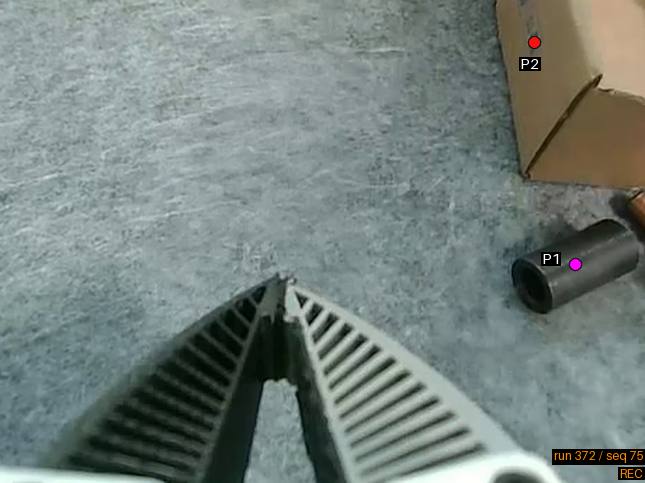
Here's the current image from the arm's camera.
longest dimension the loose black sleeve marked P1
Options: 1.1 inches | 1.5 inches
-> 1.5 inches
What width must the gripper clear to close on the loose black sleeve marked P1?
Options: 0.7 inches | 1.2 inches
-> 0.7 inches
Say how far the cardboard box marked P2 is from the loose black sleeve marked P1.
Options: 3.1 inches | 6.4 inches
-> 3.1 inches
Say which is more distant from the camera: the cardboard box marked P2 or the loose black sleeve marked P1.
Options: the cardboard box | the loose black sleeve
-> the cardboard box
